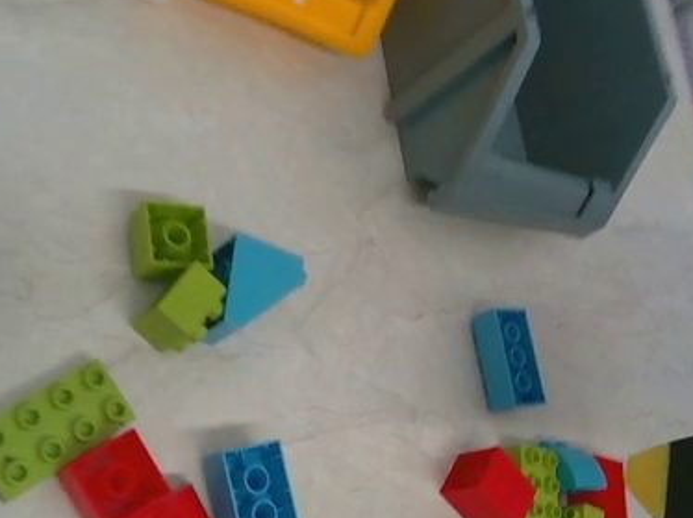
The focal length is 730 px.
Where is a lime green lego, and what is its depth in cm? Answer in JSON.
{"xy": [23, 443], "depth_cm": 28.7}
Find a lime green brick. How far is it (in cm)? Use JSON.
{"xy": [175, 322], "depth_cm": 31.5}
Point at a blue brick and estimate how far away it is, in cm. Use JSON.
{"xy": [254, 505], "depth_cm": 32.4}
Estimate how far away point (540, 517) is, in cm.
43.0
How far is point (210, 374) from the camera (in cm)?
35.3
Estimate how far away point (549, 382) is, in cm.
50.4
